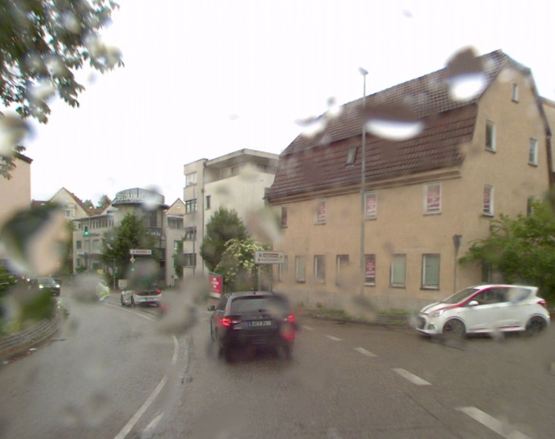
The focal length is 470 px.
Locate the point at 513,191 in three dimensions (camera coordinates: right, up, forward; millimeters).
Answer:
(10971, 1245, 21500)

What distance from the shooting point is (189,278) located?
173 ft

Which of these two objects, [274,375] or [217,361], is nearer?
[274,375]

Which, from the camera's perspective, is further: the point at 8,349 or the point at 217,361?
the point at 8,349

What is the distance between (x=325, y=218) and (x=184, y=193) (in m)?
32.0

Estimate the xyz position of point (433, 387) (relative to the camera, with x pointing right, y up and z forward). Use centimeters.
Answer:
(238, -249, 673)

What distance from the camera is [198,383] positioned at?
25.1ft

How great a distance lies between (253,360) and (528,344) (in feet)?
22.5

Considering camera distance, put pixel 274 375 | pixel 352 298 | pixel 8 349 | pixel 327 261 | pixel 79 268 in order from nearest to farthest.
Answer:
pixel 274 375 < pixel 8 349 < pixel 352 298 < pixel 327 261 < pixel 79 268

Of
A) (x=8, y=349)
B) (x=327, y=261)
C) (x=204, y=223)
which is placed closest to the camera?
(x=8, y=349)

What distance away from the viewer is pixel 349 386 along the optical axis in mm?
6993

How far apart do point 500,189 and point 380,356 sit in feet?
46.3

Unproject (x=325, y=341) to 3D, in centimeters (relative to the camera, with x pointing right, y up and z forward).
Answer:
(135, -327, 1239)

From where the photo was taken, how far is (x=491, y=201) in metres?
20.4

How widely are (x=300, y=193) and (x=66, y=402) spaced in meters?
21.2

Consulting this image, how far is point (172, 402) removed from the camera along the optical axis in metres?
6.55

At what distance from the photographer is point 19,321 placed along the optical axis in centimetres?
1620

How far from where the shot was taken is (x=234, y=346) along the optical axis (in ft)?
31.1

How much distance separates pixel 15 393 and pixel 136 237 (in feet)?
206

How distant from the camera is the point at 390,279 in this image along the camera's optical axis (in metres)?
21.6

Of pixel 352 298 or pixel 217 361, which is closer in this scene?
pixel 217 361

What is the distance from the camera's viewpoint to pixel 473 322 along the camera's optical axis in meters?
12.6

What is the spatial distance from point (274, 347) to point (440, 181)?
42.8 feet
